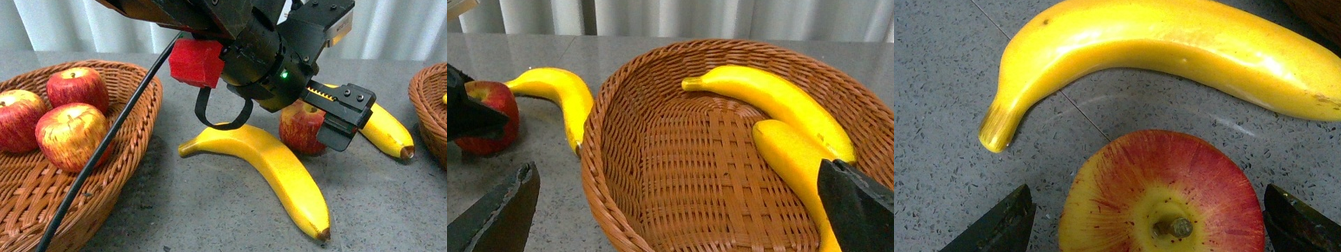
how much distance between gripper fingers and the apple at [511, 114]
284 mm
